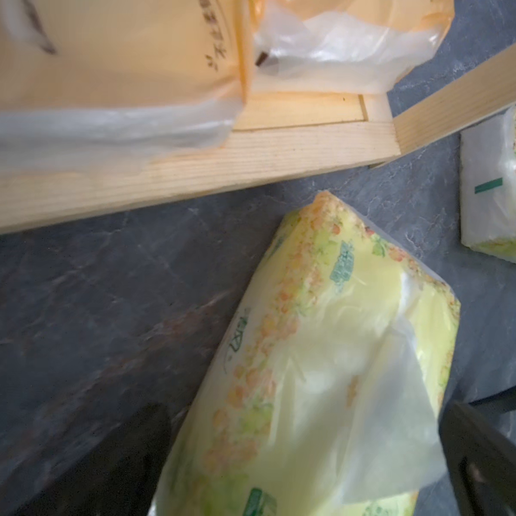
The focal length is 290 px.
Measured at the fingertips, my distance to the yellow-green tissue pack at x=343, y=307 is 37 mm.
